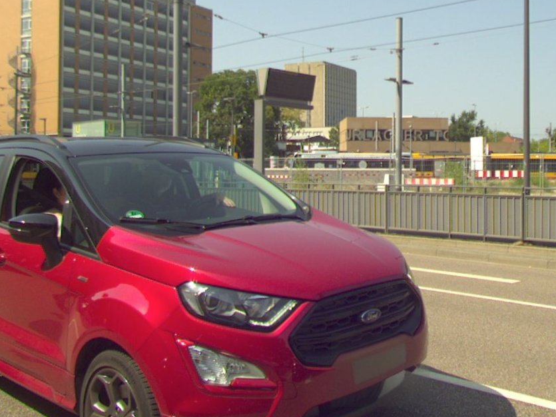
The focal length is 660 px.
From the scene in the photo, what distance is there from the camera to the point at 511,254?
10.7m

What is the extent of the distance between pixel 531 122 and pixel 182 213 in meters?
7.94

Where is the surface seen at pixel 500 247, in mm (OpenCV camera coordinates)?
(3740, 634, 10964)

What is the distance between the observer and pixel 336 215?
155 inches

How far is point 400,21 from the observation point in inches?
983

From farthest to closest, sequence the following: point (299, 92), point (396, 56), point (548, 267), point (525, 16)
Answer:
point (396, 56) > point (299, 92) > point (525, 16) > point (548, 267)

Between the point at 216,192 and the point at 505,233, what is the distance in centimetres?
795

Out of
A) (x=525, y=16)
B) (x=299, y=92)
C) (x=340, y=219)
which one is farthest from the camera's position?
(x=299, y=92)

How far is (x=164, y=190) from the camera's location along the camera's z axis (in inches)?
183

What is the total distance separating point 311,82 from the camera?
16463mm

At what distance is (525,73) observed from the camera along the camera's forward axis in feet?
35.2

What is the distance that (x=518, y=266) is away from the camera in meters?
10.2

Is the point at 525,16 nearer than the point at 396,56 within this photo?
Yes

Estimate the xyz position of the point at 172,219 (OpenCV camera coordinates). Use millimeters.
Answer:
(-716, 68, 4680)

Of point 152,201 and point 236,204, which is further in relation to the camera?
point 152,201

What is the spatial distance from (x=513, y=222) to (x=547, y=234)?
0.62m

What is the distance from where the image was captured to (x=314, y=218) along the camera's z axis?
396 centimetres

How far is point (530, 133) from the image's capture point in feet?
35.4

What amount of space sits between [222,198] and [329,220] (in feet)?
2.39

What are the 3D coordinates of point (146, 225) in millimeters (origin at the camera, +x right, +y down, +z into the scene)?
(-896, 106, 4693)

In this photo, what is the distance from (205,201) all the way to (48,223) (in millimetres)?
971

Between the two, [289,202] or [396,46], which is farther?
[396,46]

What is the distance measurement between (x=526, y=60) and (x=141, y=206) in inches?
325
